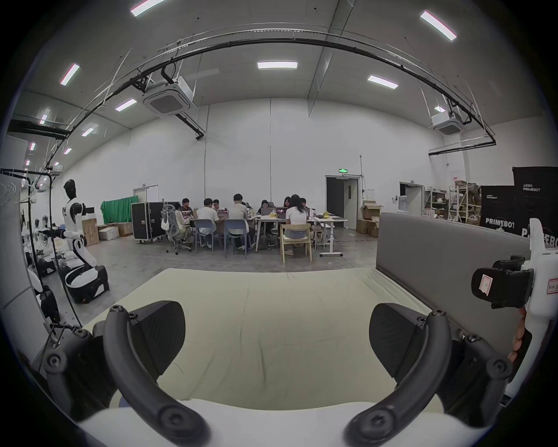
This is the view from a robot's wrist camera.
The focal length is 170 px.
Am I right that the surface at (252, 244) is closer to the camera than the surface at (291, 149), or not?
yes
How far does the surface at (322, 250) lie from the point of view of this shot (m)? No need to be exact.
3.8
How far away from the viewer does the surface at (144, 241) sit (m)? No need to be exact.
4.4
How far is the surface at (252, 244) located from the surface at (322, 250) (m)? No need to be exact.
1.7
The surface at (161, 122) and the surface at (370, 310): which is further from the camera?
surface at (161, 122)
depth from camera for the surface at (287, 121)
In m, please. No need to be exact.
5.6
